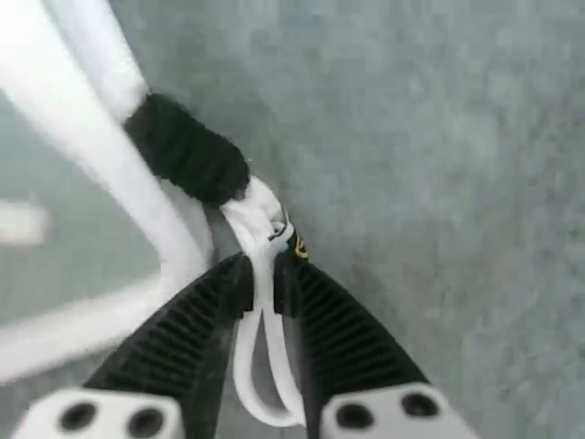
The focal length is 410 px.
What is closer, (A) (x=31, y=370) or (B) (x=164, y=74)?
(B) (x=164, y=74)

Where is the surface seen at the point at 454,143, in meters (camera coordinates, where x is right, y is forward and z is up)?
(0.044, 0.110, 0.019)

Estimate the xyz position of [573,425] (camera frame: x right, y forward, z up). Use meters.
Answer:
(0.102, 0.147, -0.075)

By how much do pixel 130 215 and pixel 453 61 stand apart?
97mm

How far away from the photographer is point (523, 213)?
0.118 m

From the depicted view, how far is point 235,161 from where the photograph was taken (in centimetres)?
11.0

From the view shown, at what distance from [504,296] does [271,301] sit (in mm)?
71

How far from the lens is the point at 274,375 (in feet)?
0.449

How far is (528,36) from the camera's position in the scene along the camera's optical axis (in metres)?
0.102

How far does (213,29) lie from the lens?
9.9 cm

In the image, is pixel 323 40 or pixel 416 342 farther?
pixel 416 342

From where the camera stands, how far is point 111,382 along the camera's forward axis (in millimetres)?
80

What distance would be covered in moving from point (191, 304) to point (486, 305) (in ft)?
0.291

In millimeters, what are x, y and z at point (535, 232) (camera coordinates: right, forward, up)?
(71, 120, -5)

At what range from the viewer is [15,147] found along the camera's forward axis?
4.40 inches

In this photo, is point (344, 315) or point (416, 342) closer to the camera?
point (344, 315)

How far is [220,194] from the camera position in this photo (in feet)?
0.367

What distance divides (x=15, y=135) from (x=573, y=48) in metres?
0.145

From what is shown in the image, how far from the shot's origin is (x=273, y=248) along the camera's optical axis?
4.90 inches

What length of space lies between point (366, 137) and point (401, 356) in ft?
0.179

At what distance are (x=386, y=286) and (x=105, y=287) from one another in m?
0.087
